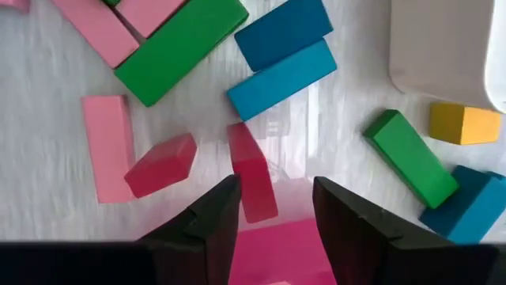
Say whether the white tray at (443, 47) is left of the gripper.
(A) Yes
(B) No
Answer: (B) No
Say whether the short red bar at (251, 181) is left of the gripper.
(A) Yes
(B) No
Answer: (A) Yes
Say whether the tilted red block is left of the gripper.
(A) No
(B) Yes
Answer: (B) Yes
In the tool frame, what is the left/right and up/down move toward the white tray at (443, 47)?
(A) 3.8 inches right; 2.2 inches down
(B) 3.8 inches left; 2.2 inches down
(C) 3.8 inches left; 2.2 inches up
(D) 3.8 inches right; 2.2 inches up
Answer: (D) 3.8 inches right; 2.2 inches up
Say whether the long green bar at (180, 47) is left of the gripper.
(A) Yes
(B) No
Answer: (A) Yes
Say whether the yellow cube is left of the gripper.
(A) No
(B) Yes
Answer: (A) No
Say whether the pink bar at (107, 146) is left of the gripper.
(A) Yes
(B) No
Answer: (A) Yes
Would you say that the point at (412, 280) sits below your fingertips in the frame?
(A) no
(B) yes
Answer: (B) yes
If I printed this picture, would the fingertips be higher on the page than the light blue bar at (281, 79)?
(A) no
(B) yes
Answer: (A) no
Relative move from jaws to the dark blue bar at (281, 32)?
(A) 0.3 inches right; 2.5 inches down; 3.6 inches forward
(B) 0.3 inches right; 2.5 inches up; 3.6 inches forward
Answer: (B) 0.3 inches right; 2.5 inches up; 3.6 inches forward
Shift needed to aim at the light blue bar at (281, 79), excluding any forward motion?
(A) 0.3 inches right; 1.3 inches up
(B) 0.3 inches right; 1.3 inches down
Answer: (A) 0.3 inches right; 1.3 inches up
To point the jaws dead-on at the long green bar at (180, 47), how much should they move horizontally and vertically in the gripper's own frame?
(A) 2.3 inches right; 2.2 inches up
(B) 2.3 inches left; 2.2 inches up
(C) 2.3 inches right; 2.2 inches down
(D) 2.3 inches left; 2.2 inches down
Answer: (B) 2.3 inches left; 2.2 inches up
